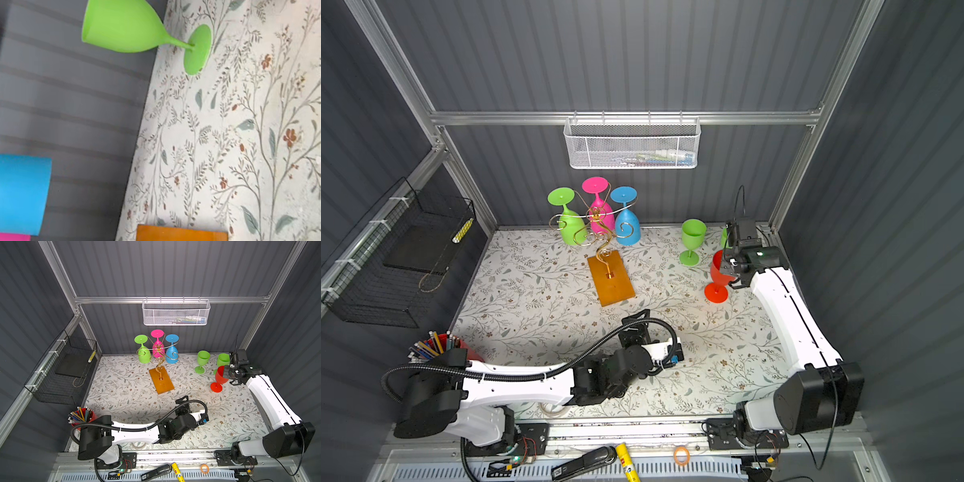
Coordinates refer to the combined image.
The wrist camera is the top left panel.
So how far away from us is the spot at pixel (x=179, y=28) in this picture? I'd say 55.7 cm.
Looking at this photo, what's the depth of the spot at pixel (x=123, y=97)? About 66.7 cm from the camera.
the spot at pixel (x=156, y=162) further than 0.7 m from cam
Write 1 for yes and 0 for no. 0
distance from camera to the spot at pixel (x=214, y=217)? Roughly 36.9 cm.
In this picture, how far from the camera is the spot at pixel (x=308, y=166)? Depth: 26.3 cm.
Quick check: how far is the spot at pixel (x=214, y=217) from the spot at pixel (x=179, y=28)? Just about 32.0 cm.
